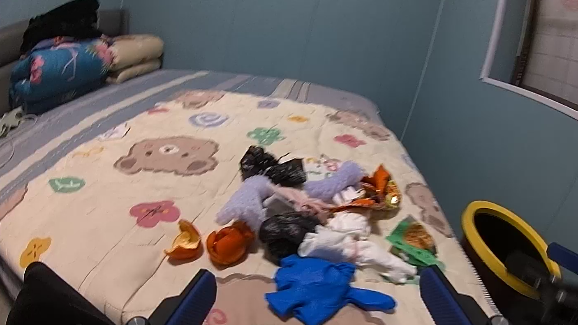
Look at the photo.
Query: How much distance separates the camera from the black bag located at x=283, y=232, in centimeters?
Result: Roughly 27.9 centimeters.
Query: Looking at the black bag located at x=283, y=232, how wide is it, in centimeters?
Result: Close to 4.5 centimeters.
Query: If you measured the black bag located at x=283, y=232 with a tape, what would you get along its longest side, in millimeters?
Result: Around 74 millimeters, longest side.
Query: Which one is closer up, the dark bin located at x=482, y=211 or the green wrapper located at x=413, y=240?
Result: The green wrapper, I think.
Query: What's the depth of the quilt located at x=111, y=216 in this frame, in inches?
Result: Estimated at 10.8 inches.
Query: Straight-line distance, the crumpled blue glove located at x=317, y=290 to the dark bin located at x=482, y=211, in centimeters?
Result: My estimate is 44.4 centimeters.
